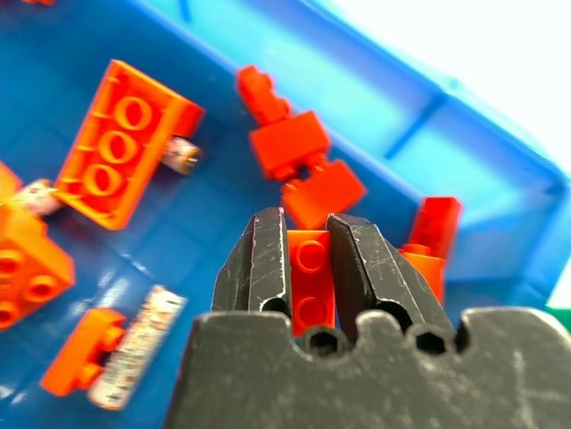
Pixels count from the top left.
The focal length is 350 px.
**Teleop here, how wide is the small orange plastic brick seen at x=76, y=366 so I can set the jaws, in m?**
Best guess: 0.016 meters.

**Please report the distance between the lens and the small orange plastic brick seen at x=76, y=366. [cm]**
I'd estimate 12.9 centimeters.

